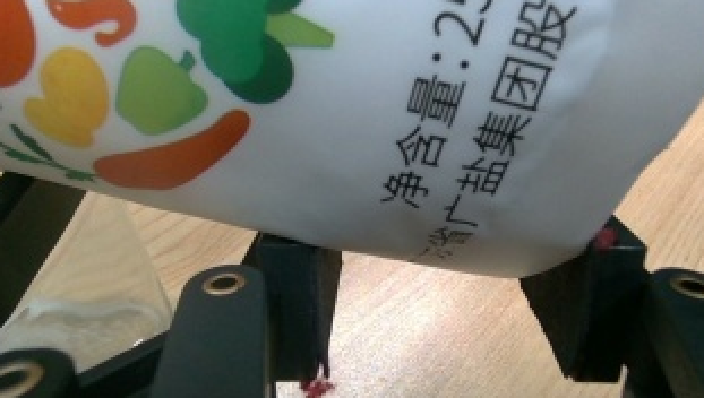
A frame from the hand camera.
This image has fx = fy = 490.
- Along the viewing direction, how far away is point x=634, y=265?
- I'd estimate 2.7 inches.
- Measure the straight-line distance from point x=123, y=145 to point x=662, y=396.
- Roughly 3.1 inches.
- Point x=123, y=145 is less than 1.2 inches from camera, true? Reply YES or NO.
- NO
- What's the as-the-crow-flies distance from point x=499, y=326 to point x=634, y=265?
- That's roughly 3.8 inches.
- depth check: point x=499, y=326 beyond point x=662, y=396? Reply YES or NO.
- YES
- What is the distance between point x=591, y=263 and point x=379, y=306, measured point to point?
- About 4.2 inches.
- Please report the distance between the lens and point x=84, y=340.
- Approximately 6.4 inches.
- From where the camera stands, is point x=591, y=263 or point x=379, y=306 closer?
- The closer one is point x=591, y=263.
